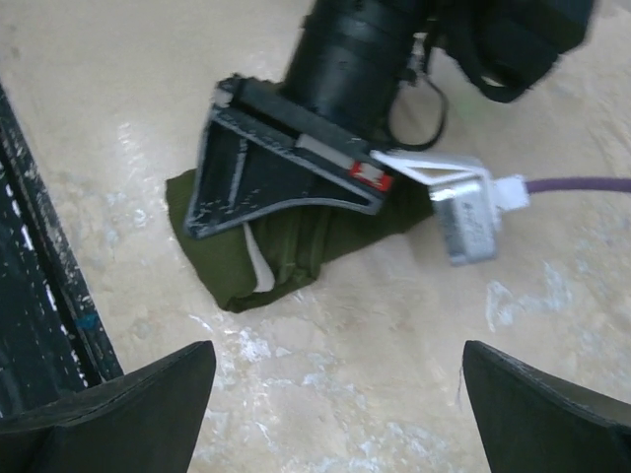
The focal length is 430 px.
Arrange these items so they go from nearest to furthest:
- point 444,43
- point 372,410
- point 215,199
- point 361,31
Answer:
1. point 361,31
2. point 444,43
3. point 215,199
4. point 372,410

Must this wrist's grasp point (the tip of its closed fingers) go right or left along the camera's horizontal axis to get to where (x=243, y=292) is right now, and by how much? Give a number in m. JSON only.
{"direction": "left", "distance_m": 0.052}

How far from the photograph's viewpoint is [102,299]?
30.2 centimetres

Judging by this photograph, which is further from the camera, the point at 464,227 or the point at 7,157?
the point at 7,157

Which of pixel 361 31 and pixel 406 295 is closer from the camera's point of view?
pixel 361 31

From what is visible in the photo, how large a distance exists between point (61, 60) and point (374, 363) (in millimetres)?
311

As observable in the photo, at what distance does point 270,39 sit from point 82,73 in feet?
0.46

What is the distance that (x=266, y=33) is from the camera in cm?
31.0

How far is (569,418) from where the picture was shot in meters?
0.07

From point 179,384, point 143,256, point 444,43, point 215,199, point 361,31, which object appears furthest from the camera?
point 143,256

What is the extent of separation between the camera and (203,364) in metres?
0.13

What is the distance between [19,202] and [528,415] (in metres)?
0.34

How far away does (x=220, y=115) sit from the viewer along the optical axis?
219 millimetres

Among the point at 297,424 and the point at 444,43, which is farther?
the point at 297,424

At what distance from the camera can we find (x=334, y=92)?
205 millimetres

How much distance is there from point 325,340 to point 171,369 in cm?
18.3

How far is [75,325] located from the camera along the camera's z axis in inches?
11.89

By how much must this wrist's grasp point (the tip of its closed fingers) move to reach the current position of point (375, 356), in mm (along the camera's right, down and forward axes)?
(32, 41, 134)

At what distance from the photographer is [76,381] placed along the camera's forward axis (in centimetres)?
29.3

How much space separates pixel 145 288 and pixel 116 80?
5.96 inches

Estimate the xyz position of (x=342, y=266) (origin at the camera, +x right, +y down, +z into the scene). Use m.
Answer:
(0.019, 0.020, 0.287)

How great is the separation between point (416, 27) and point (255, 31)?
0.15 m

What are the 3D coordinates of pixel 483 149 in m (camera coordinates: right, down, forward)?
(0.115, -0.060, 0.286)

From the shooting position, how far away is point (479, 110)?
0.29 meters

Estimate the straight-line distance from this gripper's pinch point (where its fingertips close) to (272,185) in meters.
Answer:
0.12

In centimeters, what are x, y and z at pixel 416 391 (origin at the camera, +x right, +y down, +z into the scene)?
(6.6, 10.2, 27.4)

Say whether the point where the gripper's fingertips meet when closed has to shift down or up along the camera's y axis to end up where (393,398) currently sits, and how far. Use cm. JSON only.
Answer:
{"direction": "down", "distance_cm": 6.8}
